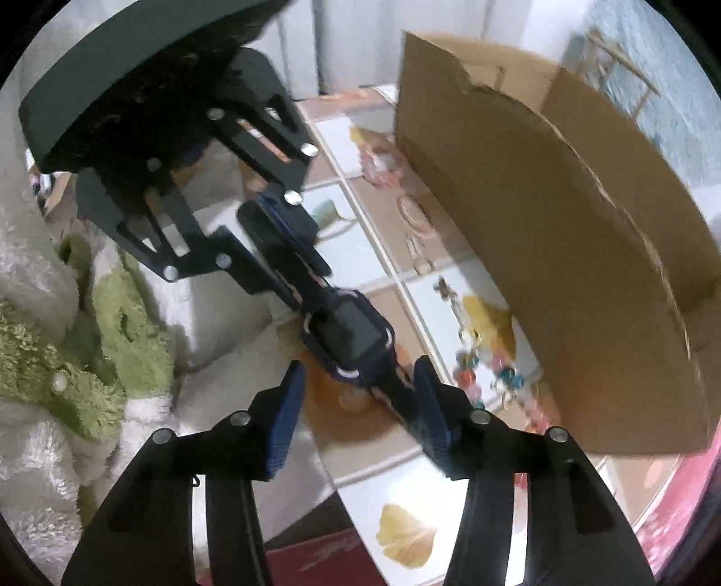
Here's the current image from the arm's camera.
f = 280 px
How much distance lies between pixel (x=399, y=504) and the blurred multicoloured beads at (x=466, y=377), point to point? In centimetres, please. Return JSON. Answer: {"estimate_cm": 9.1}
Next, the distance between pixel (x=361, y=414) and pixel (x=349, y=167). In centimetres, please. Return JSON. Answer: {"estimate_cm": 20.3}
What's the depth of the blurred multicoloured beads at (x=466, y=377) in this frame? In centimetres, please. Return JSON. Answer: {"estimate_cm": 16.3}
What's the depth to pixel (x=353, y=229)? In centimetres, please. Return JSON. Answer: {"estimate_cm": 20.4}
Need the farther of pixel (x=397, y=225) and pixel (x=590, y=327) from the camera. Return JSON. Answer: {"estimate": "pixel (x=397, y=225)"}
